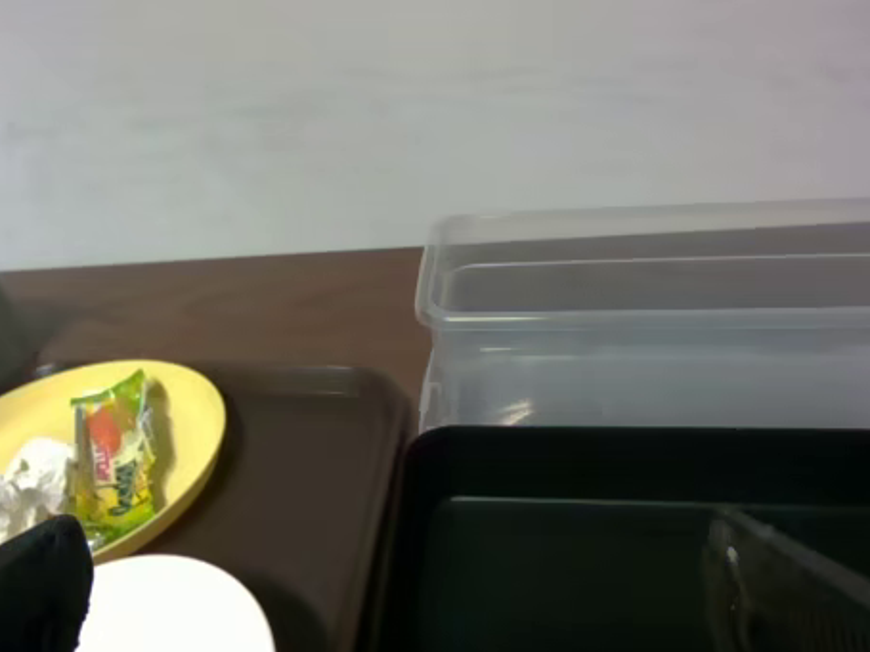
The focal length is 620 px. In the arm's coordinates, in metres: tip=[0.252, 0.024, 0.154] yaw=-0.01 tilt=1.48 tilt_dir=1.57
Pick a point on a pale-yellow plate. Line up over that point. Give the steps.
Pale-yellow plate: at (29, 413)
Spot straight below the gripper: below the picture
Gap right in the picture ≈ -0.253 m
Gap up in the picture ≈ 0.263 m
Picture right, in the arm's axes = (cos(yaw), sin(yaw)) = (cos(-0.01), sin(-0.01)) = (1.000, -0.010)
Picture up, in the arm's axes = (-sin(yaw), cos(yaw)) = (0.010, 1.000)
Move = gap right × picture right + gap up × picture up = -0.253 × (1.000, -0.010) + 0.263 × (0.010, 1.000) = (-0.250, 0.266) m
New position = tip + move = (0.252, 0.024) + (-0.250, 0.266) = (0.002, 0.290) m
Distance to move = √((-0.250)² + 0.266²) = 0.365 m
Lined up already (within 0.02 m)? 0.365 ≥ 0.02, so no
